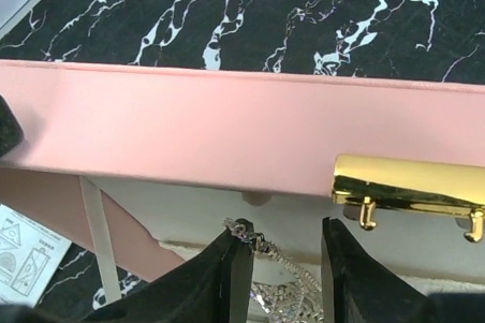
If this photo were printed on thin paper and viewed from the front, which side would the gold clasp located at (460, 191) be on, left or right?
=> right
To start with the rightmost of the two items in the image, which should the arm pick up, the gold clasp or the white paper tag located at (9, 261)?
=> the gold clasp
If the two were slid sideways, each keeping its distance from the camera, until they overlapped in the picture, which of the gold clasp or the white paper tag located at (9, 261) would be partly hidden?
=> the white paper tag
If the white paper tag located at (9, 261) were pushed a little toward the left edge of the frame, would it get farther from the centre?
=> yes
Sliding a ruler held flat across the picture from its bottom edge upward, which of the white paper tag located at (9, 261) or the gold clasp does the ruler reach first?
=> the white paper tag
